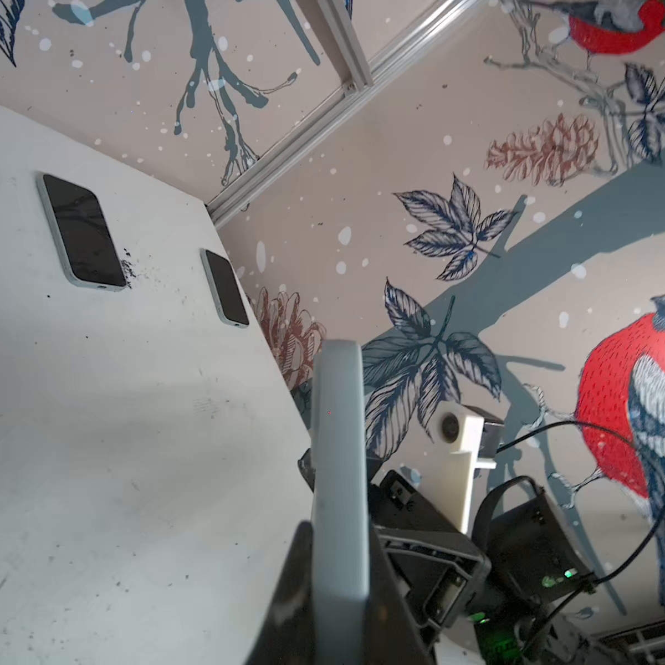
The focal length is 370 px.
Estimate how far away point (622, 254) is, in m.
0.58
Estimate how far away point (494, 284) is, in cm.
65.5
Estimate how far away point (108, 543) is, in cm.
33.3
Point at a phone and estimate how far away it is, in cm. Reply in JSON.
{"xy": [89, 259], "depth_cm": 45.6}
